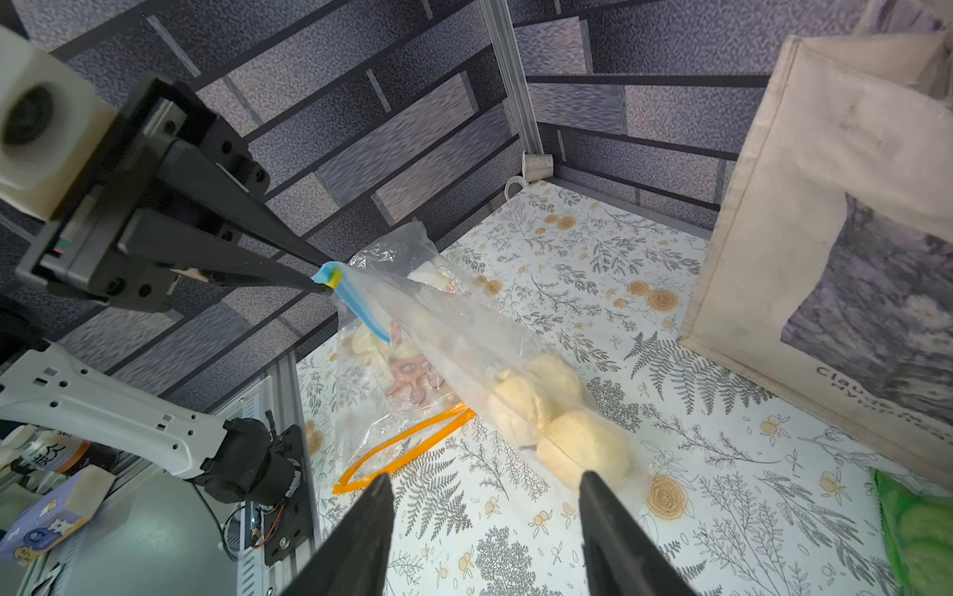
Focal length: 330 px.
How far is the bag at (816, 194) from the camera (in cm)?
28.4
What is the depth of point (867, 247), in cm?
22.4
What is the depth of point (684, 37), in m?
0.44
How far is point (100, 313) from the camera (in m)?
0.57
